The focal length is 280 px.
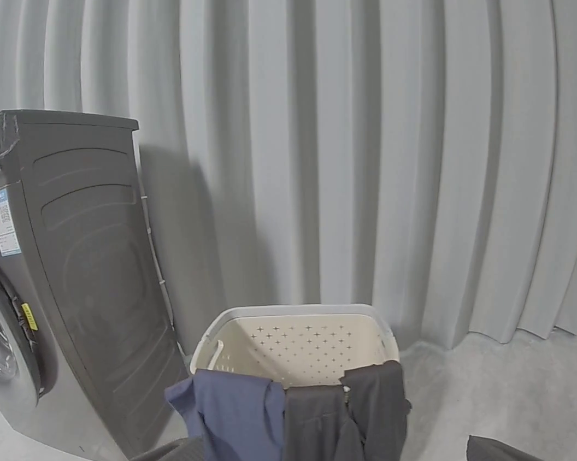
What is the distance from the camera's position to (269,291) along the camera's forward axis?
1.014 m

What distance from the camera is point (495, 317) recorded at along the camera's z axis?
895mm

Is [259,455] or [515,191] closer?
[259,455]

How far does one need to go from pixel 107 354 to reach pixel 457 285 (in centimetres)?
104.3

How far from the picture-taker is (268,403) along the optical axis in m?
0.403

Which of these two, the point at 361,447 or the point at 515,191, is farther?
the point at 515,191

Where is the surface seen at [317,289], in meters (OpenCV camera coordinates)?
(0.098, 0.202, 0.972)

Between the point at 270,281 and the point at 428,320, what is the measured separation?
24.17 inches

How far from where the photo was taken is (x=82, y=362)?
18.75 inches

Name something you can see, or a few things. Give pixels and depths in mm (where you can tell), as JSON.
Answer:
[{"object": "grey washing machine", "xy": [33, 282]}, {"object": "blue garment", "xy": [235, 436], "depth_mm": 405}, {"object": "black garment", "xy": [344, 429], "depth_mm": 387}, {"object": "cream laundry basket", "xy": [295, 315], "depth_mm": 661}]

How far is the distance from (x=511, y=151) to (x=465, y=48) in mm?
366

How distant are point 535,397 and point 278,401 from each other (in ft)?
2.850

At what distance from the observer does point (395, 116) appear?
81.8 centimetres

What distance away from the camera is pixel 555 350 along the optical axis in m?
0.789

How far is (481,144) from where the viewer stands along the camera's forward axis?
2.467ft

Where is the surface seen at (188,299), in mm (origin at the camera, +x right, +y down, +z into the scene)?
(-366, 236, 992)

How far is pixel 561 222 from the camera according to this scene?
781 mm

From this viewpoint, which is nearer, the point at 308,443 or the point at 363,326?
the point at 308,443
